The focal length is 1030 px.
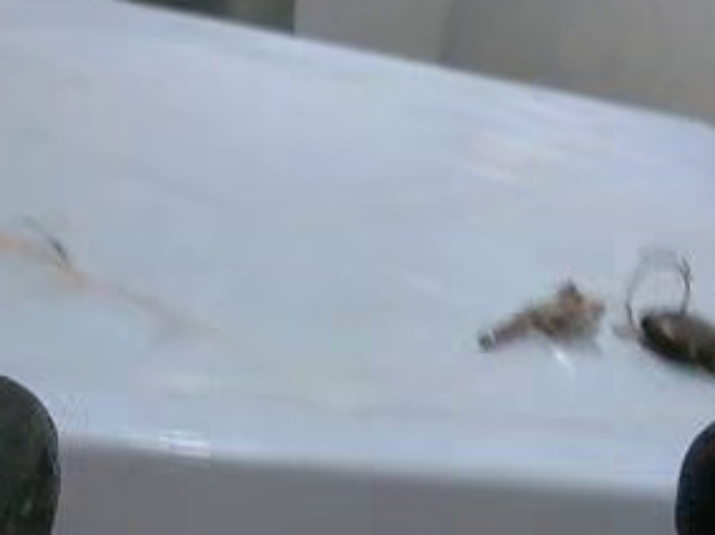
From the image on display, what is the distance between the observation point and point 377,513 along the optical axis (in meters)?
0.274

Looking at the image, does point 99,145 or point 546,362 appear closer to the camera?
point 546,362

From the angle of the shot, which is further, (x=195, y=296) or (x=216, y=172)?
(x=216, y=172)

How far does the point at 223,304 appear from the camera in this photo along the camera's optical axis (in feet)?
1.152

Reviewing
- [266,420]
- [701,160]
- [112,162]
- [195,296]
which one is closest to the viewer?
[266,420]

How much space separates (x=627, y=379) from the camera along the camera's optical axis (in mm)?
368

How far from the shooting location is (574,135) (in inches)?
32.42

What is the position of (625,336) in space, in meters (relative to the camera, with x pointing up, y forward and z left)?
(-0.027, 0.408, -0.105)

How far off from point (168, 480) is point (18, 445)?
0.573 feet

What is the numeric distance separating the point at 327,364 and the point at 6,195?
16.2 centimetres

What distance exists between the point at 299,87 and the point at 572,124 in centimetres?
24.2

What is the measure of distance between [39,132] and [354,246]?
0.571ft

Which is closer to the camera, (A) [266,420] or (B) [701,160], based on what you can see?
(A) [266,420]

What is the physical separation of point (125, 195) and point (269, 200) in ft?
0.229

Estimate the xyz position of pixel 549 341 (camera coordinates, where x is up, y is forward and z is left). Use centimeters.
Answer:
(-2.8, 38.5, -7.1)

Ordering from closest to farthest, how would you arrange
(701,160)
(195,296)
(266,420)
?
(266,420) < (195,296) < (701,160)

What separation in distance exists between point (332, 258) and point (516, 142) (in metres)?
0.351

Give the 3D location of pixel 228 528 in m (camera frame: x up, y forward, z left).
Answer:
(-0.069, 0.264, 0.034)

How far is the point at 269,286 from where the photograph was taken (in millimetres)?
376

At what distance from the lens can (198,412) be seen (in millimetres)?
278

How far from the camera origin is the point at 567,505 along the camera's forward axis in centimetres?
28.8

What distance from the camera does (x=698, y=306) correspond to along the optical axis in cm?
45.9

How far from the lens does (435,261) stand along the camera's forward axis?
1.462ft
